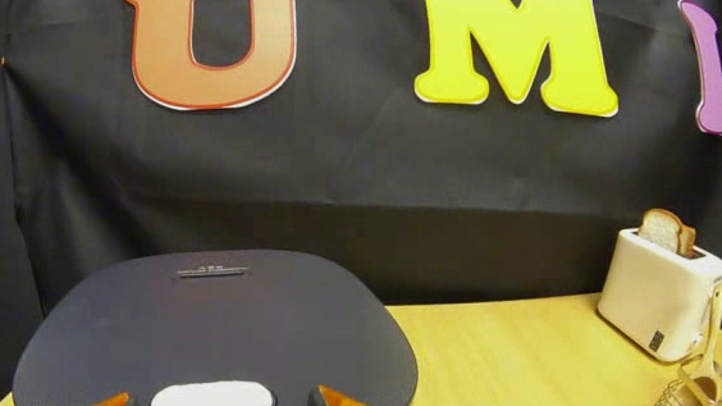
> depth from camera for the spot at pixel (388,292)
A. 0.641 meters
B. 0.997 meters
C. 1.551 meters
A
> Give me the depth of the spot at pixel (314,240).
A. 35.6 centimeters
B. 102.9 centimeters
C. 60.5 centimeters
C
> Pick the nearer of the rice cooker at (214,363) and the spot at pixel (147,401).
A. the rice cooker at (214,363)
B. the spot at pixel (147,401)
B
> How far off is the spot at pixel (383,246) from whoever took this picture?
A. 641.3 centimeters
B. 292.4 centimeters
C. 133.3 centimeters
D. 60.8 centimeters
D
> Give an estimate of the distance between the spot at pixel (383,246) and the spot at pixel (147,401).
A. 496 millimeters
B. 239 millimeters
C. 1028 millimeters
A
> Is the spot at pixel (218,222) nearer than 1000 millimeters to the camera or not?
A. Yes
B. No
A
